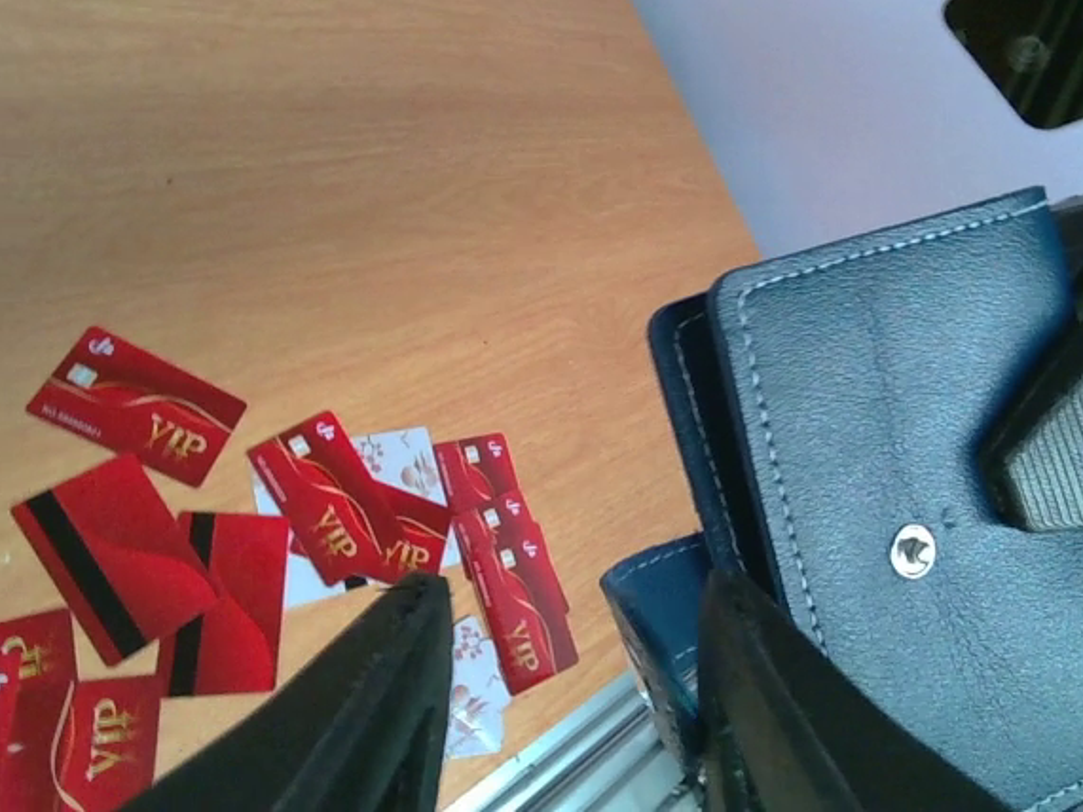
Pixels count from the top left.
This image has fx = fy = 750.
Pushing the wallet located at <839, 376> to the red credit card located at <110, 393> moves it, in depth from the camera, farther
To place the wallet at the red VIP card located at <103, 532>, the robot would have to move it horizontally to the left in the image.
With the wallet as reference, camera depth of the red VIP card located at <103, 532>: farther.
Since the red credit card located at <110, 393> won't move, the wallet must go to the left in the image to meet it.
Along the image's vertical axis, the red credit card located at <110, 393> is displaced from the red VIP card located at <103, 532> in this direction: up.
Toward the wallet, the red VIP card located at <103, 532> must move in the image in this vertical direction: up.
